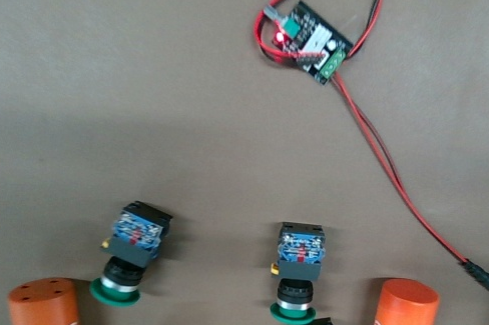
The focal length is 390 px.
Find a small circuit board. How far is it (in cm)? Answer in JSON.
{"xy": [308, 36], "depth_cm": 27.0}
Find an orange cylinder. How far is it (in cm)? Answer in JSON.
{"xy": [43, 304], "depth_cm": 29.8}
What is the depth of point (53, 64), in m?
0.281
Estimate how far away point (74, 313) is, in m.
0.322
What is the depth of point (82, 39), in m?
0.277
